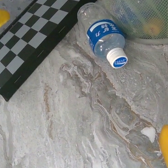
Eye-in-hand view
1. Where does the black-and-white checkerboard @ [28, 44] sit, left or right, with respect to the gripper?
Horizontally, the black-and-white checkerboard @ [28, 44] is offset from the gripper to the left.
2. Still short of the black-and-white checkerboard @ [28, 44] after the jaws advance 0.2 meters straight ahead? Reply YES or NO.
YES
